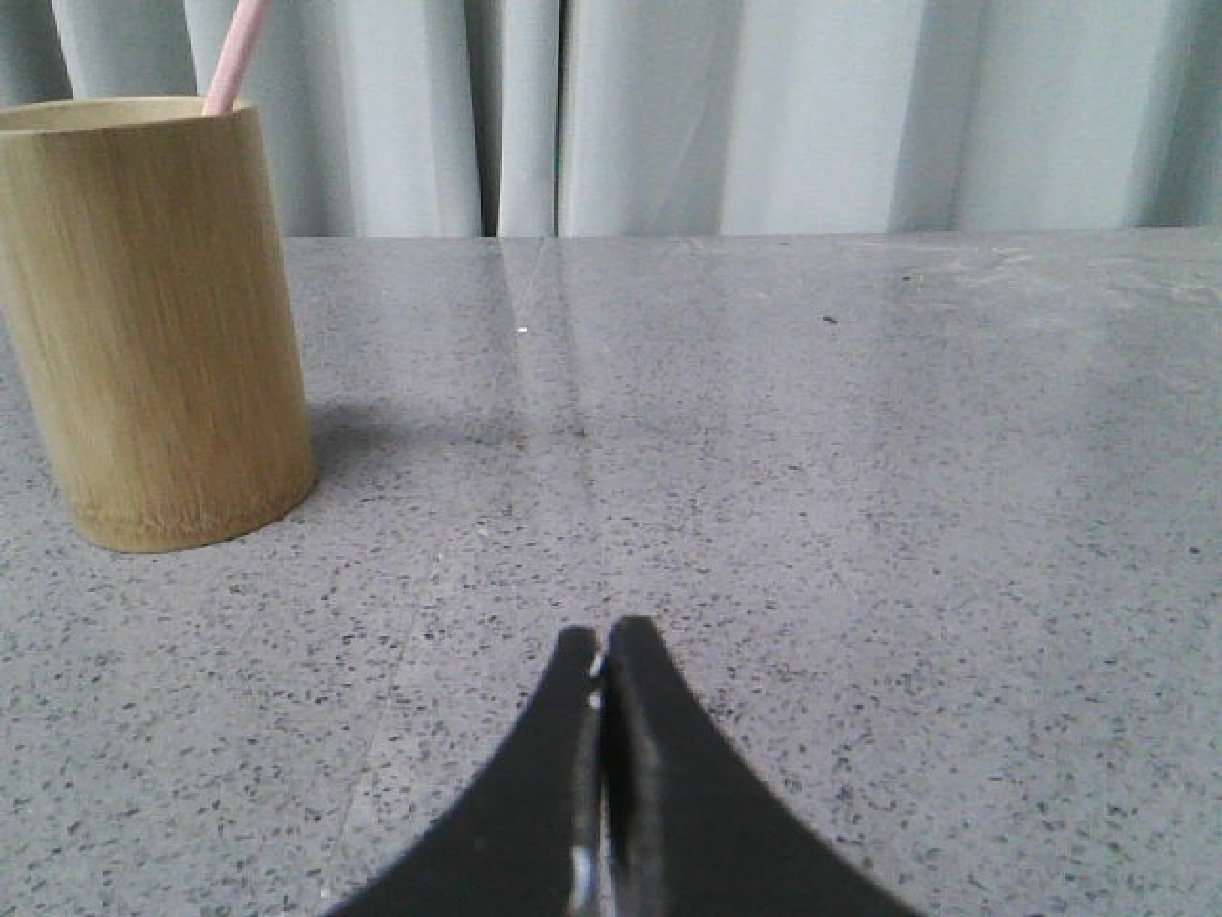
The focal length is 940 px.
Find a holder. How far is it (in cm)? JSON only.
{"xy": [163, 325], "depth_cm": 26.9}
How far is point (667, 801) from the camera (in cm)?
7.5
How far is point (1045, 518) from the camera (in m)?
0.310
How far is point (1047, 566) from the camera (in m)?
0.285
